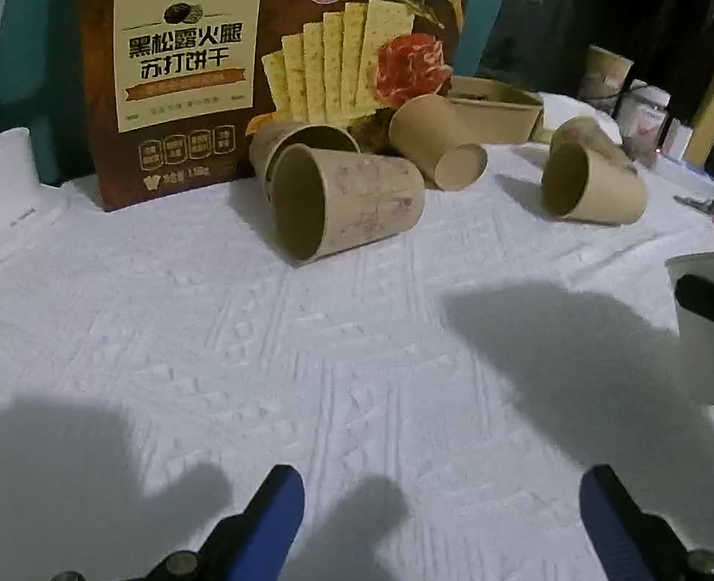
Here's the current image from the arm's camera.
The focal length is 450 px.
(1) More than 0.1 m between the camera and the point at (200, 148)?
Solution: Yep
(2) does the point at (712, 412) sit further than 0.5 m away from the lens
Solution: Nope
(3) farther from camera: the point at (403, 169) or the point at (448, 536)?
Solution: point at (403, 169)
